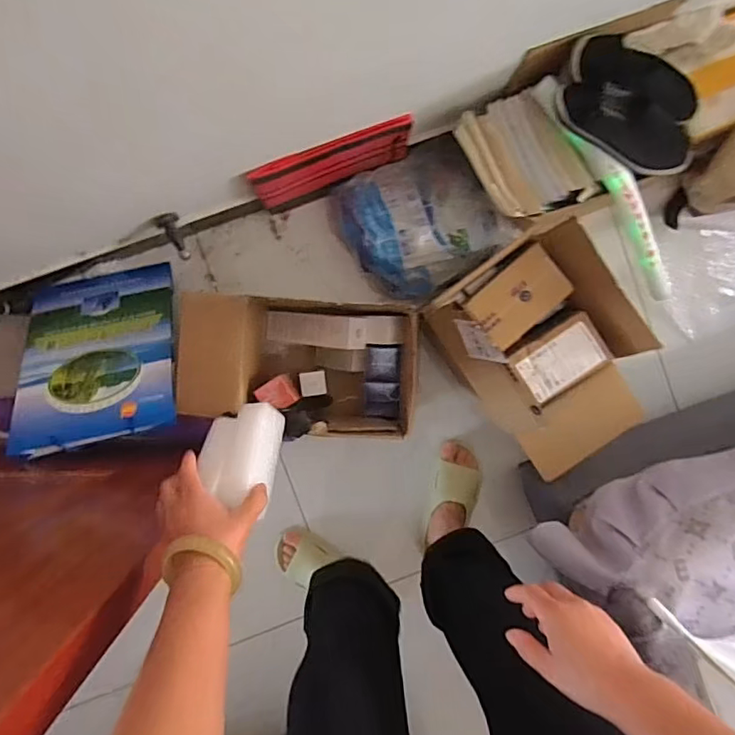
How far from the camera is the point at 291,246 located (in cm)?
103.5

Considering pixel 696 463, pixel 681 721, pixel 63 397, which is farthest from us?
pixel 63 397

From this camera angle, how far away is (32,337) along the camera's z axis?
0.950 metres

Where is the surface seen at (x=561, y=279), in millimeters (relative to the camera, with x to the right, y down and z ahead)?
(309, -140, 825)

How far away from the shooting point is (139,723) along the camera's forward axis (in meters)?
0.344

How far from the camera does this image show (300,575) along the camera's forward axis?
105.8 cm

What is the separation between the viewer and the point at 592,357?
0.851 m

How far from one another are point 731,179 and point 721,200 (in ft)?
0.195

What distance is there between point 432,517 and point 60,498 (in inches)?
24.92

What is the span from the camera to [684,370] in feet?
3.583

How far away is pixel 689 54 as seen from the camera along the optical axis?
2.656 ft

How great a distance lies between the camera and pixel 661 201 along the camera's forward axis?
3.483 feet

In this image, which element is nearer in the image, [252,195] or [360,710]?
[360,710]

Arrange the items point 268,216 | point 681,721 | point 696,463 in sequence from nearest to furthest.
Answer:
point 681,721 → point 696,463 → point 268,216

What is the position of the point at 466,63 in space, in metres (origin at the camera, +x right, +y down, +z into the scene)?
(0.194, -0.592, 1.002)

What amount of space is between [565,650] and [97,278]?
97.8 cm

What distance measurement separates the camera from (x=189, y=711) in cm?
35.6

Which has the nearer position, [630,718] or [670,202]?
[630,718]

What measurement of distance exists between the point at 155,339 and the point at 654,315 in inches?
38.69

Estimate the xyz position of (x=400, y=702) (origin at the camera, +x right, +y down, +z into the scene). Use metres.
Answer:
(0.045, 0.449, 0.723)

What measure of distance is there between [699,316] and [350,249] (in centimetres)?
74.0

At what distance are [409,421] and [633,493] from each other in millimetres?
354

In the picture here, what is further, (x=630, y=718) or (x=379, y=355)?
(x=379, y=355)
